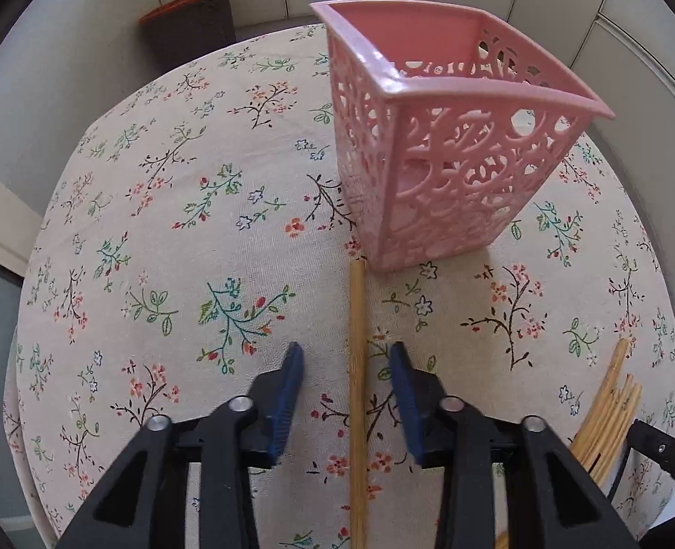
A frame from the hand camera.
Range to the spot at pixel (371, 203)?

9.2cm.

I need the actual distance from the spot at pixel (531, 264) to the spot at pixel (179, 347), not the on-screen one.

19.6cm.

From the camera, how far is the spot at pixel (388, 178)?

6.7cm.

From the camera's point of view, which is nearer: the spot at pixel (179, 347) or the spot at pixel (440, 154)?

The spot at pixel (440, 154).

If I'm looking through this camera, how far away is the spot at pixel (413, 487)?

9.9cm.

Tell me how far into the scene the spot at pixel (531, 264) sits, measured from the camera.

13.4cm.

